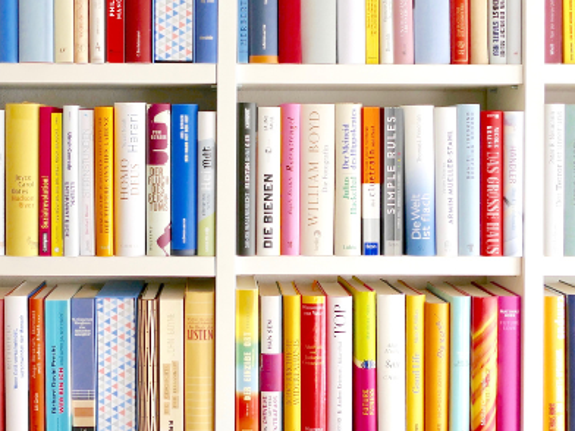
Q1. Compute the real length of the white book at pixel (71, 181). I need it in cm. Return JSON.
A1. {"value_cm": 20.4}

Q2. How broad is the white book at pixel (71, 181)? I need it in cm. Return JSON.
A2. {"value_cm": 2.4}

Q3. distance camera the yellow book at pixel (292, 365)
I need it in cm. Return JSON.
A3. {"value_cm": 119.7}

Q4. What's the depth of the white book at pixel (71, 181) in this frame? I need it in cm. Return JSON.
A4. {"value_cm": 119.2}

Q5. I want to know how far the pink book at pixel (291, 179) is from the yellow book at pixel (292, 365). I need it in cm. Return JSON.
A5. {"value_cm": 25.5}

